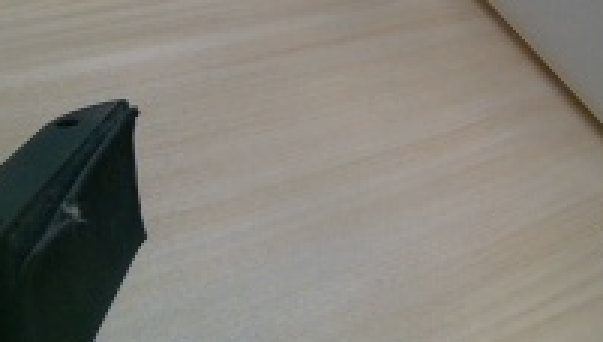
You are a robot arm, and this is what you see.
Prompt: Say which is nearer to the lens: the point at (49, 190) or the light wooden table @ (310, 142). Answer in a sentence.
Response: Looking at the point at (49, 190) and the light wooden table @ (310, 142), what sits nearer the lens is the point at (49, 190).

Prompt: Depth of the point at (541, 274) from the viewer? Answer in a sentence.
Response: The distance between the lens and the point at (541, 274) is 19.4 centimeters.

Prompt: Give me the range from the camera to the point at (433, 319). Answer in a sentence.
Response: The distance from the camera to the point at (433, 319) is 17.6 centimeters.

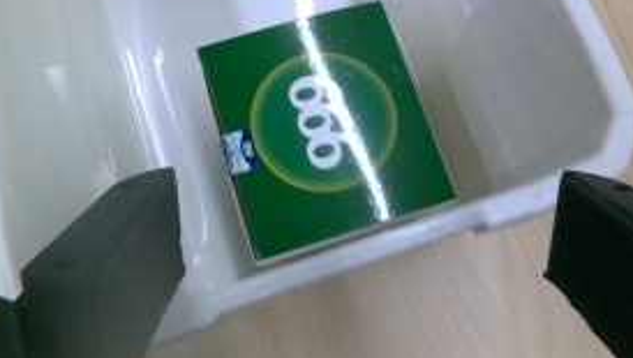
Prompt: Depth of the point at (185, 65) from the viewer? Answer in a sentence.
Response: The distance between the lens and the point at (185, 65) is 27.6 centimeters.

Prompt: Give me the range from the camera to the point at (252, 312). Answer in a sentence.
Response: The distance from the camera to the point at (252, 312) is 24.9 centimeters.

